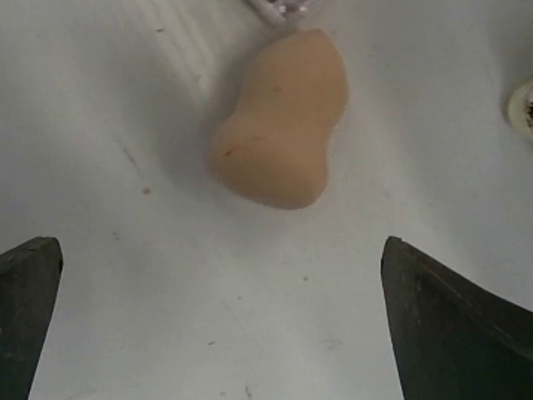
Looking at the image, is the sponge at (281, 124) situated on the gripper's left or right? right
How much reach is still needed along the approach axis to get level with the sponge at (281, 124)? about 4.1cm
